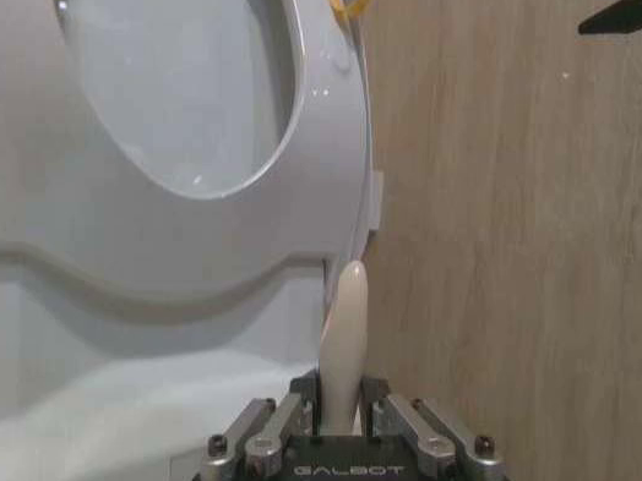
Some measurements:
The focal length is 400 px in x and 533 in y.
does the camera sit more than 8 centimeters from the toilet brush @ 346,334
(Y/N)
Y.
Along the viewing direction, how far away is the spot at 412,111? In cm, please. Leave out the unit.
79.5
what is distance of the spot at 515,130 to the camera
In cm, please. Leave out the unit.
64.0
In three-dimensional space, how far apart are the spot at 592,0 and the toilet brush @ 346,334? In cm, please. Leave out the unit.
61.2
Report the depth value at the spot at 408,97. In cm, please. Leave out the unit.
80.6
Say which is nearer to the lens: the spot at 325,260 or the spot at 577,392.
spot at 325,260
